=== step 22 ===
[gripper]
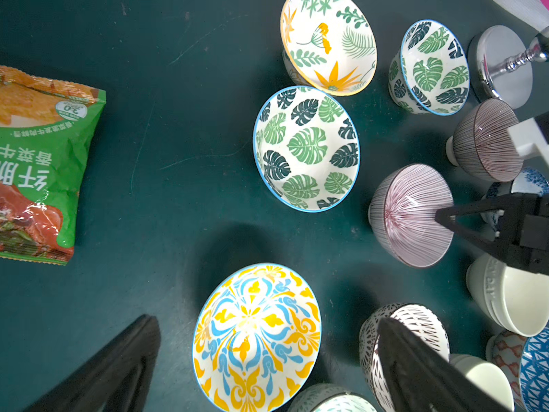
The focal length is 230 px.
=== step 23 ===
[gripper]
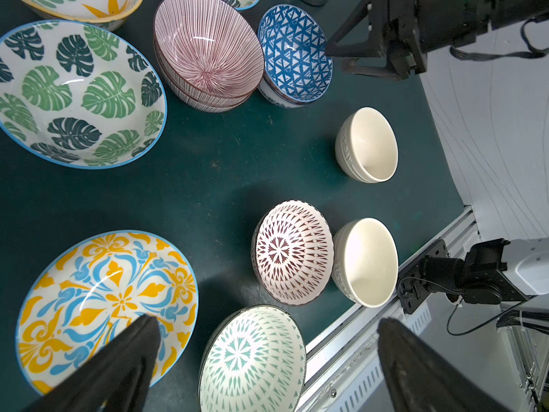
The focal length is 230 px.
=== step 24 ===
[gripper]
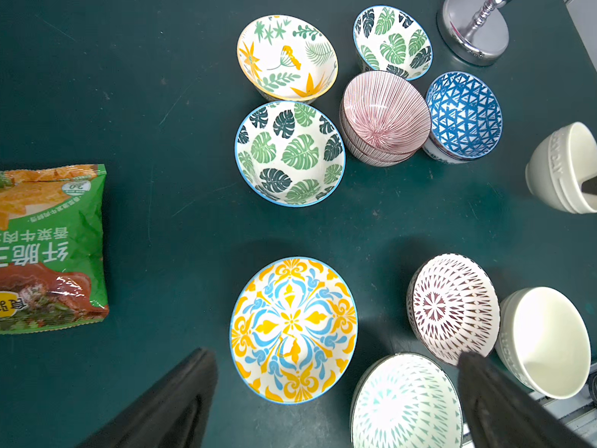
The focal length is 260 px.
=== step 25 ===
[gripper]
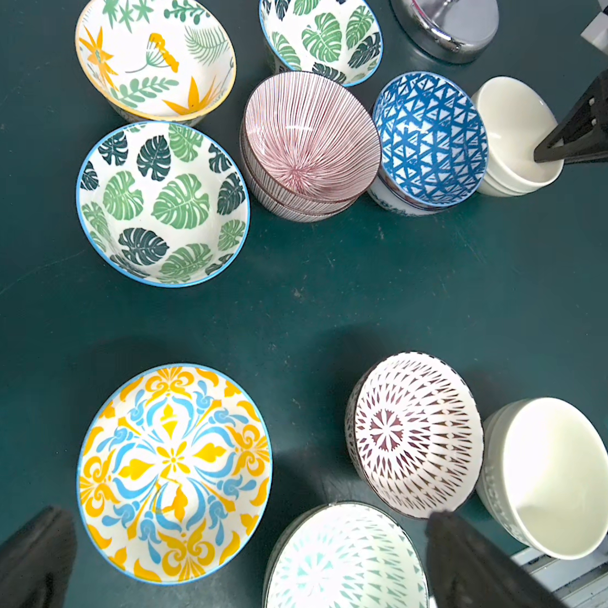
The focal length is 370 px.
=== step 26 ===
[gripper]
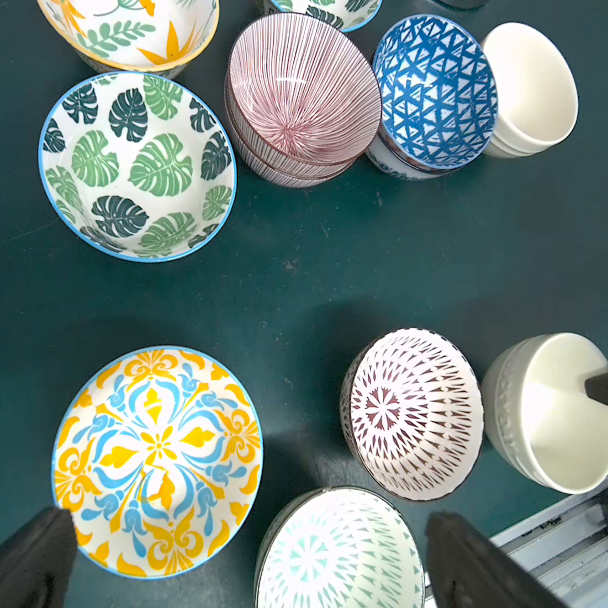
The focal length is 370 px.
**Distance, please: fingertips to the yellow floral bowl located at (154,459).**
around 17.4 centimetres

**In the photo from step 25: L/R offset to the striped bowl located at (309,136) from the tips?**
5.3 centimetres to the right

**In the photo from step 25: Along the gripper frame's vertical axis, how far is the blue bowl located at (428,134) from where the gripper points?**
7.7 centimetres up

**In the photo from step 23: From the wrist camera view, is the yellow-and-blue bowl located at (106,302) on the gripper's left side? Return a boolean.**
true

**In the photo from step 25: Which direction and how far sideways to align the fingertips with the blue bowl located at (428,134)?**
17.5 centimetres to the right

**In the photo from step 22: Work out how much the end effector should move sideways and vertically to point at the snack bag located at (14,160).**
18.9 centimetres to the left, 3.5 centimetres up

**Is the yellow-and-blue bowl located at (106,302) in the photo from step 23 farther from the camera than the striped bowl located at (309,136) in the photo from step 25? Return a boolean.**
false

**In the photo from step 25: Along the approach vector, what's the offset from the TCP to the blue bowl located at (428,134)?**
around 34.0 centimetres

